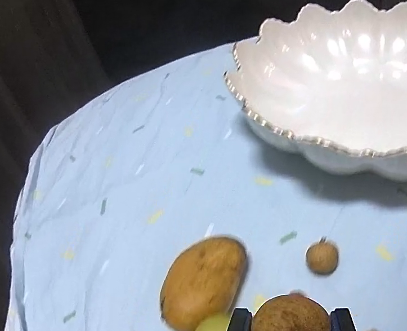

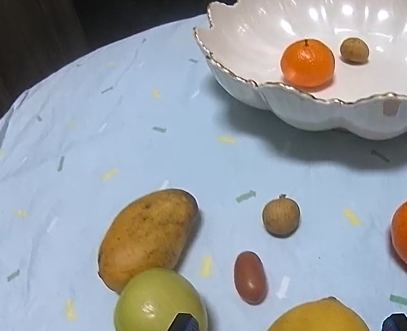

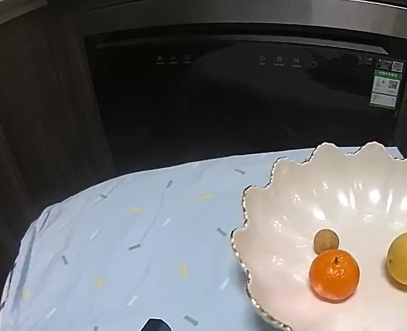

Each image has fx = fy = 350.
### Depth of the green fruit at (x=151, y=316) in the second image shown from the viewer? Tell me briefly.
The camera is 5.7 inches from the green fruit at (x=151, y=316) in the second image shown.

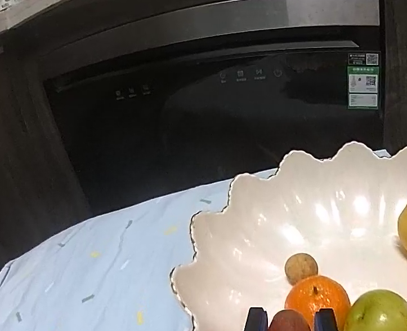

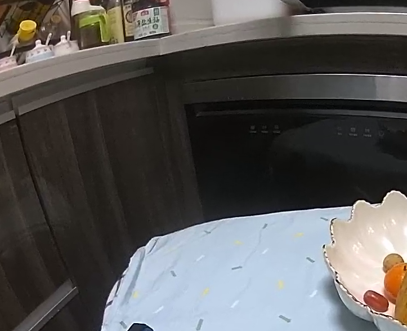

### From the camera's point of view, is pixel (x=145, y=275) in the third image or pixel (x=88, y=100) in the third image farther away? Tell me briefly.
Pixel (x=88, y=100) in the third image lies farther out.

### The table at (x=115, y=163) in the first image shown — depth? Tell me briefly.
14.7 inches.

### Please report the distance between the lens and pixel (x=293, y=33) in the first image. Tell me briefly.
It's 14.8 inches away.

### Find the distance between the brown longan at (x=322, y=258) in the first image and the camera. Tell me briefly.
The depth is 8.2 inches.

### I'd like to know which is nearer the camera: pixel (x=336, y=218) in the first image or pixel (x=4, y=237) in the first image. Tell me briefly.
It looks like pixel (x=336, y=218) in the first image is nearer.

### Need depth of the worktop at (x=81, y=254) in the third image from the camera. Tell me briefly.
15.2 inches from the camera.

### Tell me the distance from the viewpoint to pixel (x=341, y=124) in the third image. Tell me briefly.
Somewhere near 21.8 inches.

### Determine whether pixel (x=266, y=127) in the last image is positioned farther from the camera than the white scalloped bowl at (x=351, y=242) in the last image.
Yes.

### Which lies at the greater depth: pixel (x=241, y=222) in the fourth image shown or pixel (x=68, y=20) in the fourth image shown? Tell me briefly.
That's pixel (x=68, y=20) in the fourth image shown.

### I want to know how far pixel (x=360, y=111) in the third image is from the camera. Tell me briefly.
20.7 inches from the camera.

